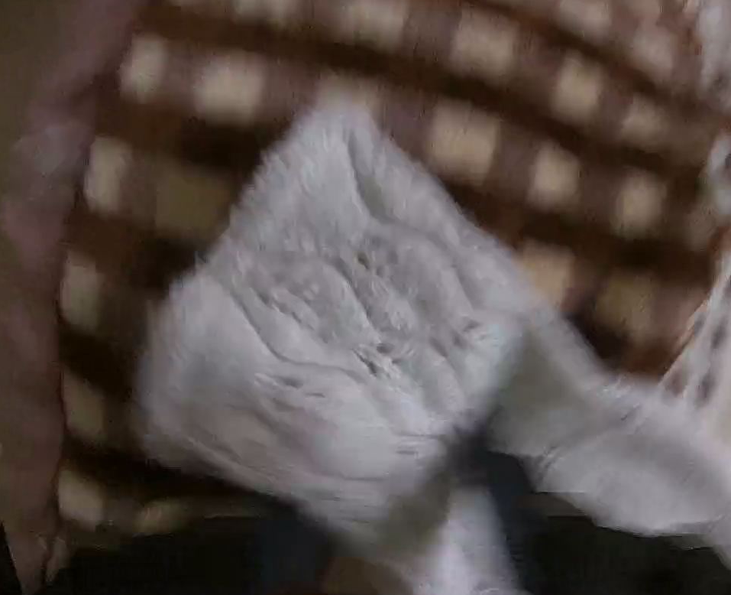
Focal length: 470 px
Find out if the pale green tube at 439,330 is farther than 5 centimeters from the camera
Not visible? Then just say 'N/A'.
N/A

